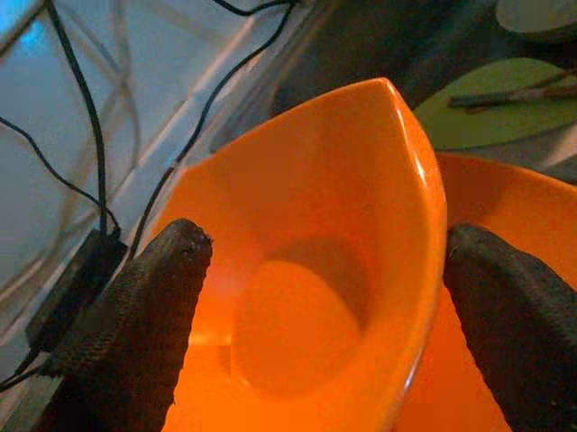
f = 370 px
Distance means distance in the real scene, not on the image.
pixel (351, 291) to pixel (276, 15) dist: 42.5 cm
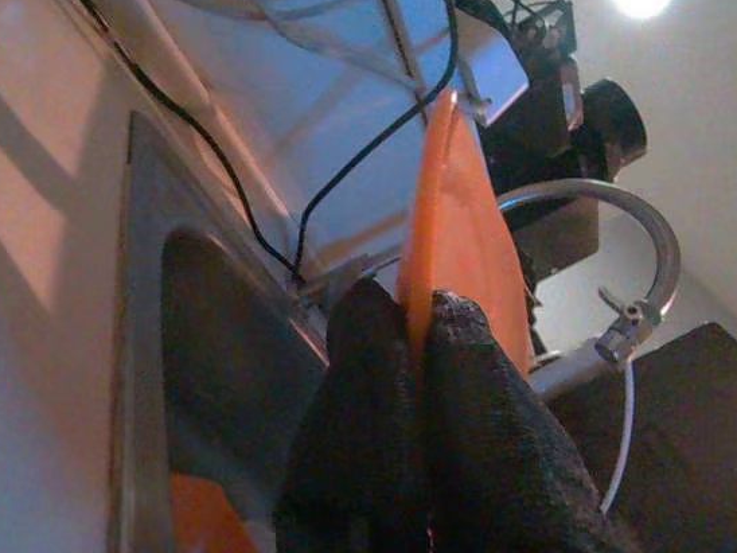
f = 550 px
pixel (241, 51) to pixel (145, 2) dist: 7.3 cm
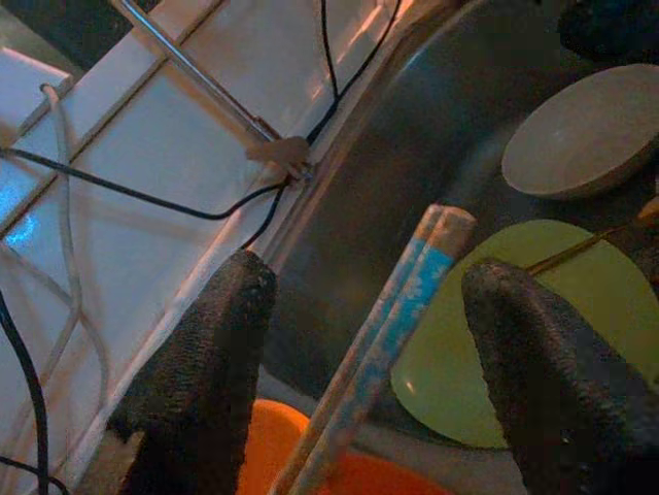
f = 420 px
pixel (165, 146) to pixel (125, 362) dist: 22.3 cm
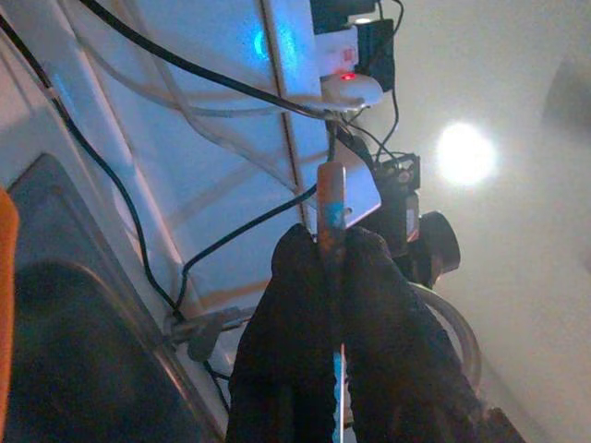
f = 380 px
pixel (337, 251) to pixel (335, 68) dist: 32.4 cm
